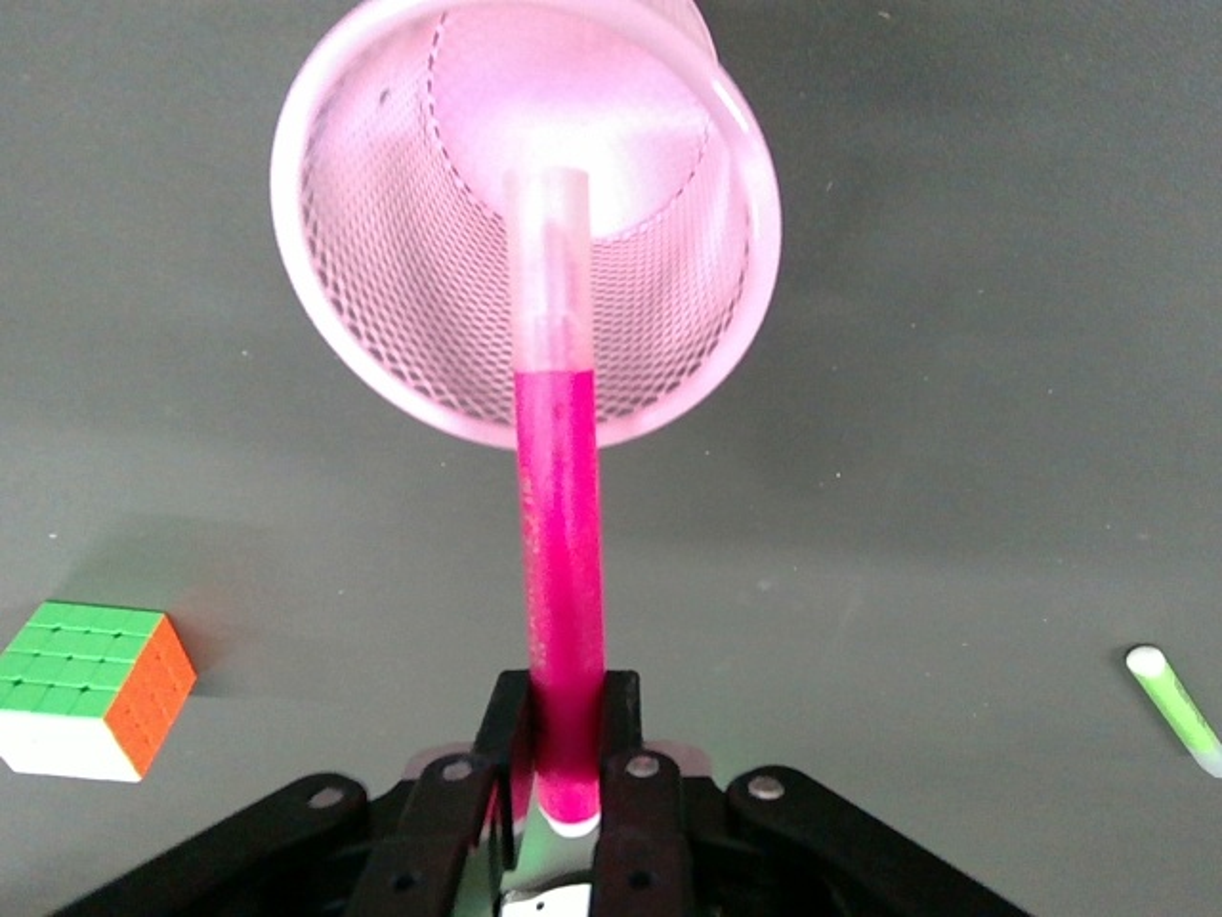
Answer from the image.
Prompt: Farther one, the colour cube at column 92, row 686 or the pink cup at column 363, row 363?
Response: Comparing the pink cup at column 363, row 363 and the colour cube at column 92, row 686, the more distant object is the colour cube.

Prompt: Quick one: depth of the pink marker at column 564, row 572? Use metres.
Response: The distance between the lens and the pink marker at column 564, row 572 is 0.143 metres.

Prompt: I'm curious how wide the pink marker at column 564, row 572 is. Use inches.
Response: The physical width of the pink marker at column 564, row 572 comes out to 0.6 inches.

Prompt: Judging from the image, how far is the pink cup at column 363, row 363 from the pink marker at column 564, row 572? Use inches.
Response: The segment joining the pink cup at column 363, row 363 and the pink marker at column 564, row 572 has a length of 2.3 inches.

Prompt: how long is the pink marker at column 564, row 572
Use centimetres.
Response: The maximum extent of the pink marker at column 564, row 572 is roughly 13.3 centimetres.

